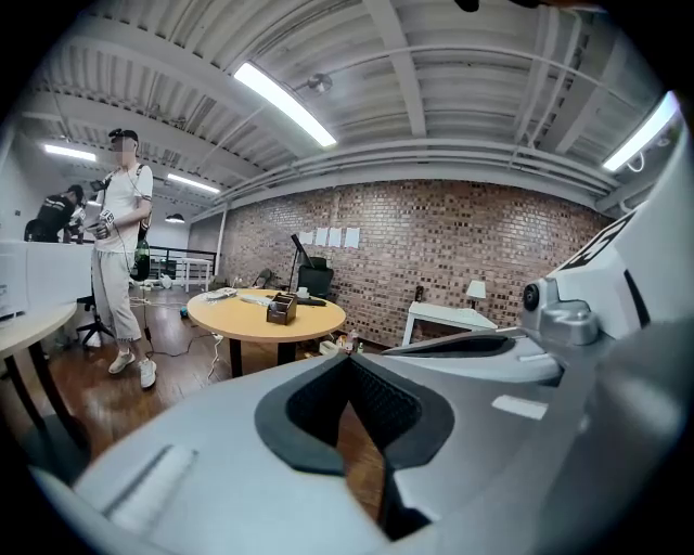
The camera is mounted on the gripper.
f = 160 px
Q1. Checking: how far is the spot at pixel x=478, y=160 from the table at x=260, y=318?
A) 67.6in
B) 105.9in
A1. B

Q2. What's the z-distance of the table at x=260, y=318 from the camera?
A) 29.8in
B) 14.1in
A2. A

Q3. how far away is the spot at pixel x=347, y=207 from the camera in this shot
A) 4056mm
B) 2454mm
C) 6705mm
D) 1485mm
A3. B

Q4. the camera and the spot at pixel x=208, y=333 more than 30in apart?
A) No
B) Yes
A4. B

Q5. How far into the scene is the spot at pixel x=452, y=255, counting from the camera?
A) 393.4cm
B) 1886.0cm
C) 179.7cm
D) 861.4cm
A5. C

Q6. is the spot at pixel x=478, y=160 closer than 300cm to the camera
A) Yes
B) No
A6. A

